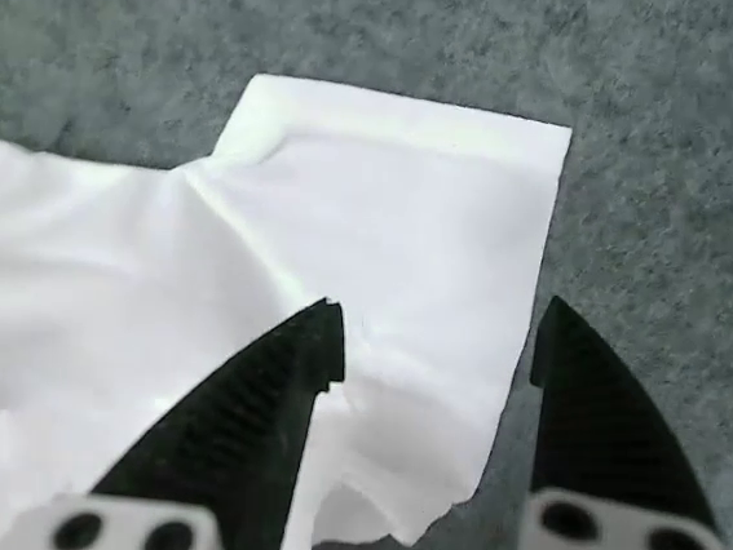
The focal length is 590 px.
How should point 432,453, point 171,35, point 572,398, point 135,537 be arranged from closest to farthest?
point 135,537, point 572,398, point 171,35, point 432,453

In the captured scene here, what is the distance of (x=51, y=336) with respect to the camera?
0.642 feet

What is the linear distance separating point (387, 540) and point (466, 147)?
150 millimetres

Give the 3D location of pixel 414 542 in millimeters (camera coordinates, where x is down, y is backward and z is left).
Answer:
(103, -231, -18)

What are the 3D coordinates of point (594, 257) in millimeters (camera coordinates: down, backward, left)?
(-6, -212, -81)

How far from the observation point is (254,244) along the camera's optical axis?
196mm

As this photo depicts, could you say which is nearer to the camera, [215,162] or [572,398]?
[572,398]

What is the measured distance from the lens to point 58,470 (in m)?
0.21

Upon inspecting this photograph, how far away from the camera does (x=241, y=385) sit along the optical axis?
106mm

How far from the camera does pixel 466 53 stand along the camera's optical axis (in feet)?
0.62

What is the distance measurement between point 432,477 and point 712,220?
0.14 m

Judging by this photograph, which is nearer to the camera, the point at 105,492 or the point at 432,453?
the point at 105,492

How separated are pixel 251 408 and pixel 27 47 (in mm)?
147

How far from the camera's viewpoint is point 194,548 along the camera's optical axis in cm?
7.4

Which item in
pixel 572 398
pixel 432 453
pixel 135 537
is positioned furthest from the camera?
pixel 432 453

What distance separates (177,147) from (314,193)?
47mm

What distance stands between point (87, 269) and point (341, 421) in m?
0.10

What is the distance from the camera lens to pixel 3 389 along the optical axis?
0.653 feet

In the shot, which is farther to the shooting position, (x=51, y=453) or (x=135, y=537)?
(x=51, y=453)

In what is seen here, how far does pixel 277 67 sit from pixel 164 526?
147 mm

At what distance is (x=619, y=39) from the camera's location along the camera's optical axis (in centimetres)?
19.4

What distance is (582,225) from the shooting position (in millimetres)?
209

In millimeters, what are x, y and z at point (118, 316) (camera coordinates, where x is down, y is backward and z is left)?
(14, -196, 83)
